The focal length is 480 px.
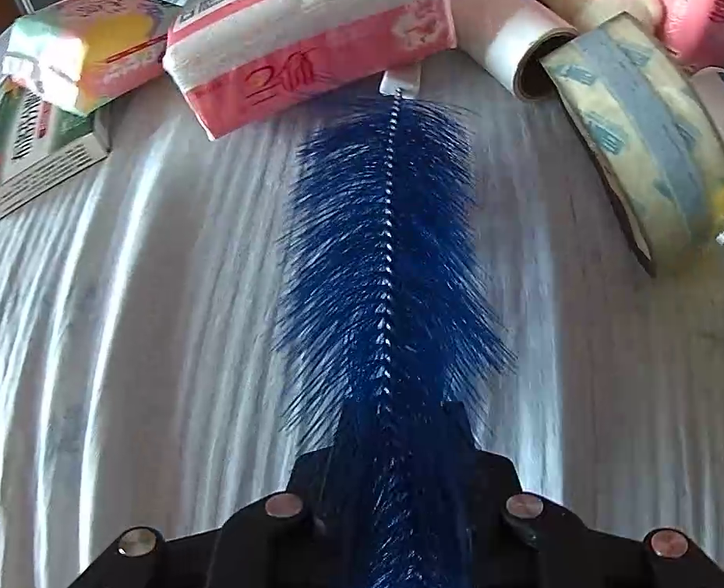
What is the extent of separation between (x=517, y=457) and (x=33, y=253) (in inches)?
9.86

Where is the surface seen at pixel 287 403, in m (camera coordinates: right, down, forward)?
(-0.027, 0.039, 0.166)

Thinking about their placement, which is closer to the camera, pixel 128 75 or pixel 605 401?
pixel 605 401

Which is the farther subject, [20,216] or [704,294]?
[20,216]

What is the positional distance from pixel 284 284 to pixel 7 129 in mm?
241

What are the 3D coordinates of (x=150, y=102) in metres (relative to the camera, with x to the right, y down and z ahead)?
(-0.132, -0.116, 0.256)

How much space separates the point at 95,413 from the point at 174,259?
0.07 meters

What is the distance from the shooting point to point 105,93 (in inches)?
8.76

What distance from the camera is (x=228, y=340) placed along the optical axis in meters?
0.18

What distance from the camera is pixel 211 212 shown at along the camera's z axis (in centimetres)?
21.2

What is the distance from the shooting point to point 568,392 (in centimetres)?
15.9

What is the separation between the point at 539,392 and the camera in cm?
16.0

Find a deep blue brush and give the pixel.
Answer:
(392, 264)

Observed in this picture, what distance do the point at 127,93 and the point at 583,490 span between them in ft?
1.06

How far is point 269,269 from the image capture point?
0.20 metres

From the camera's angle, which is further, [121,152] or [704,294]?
[121,152]

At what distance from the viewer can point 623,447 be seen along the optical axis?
0.480 ft

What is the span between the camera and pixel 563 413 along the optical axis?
0.16m
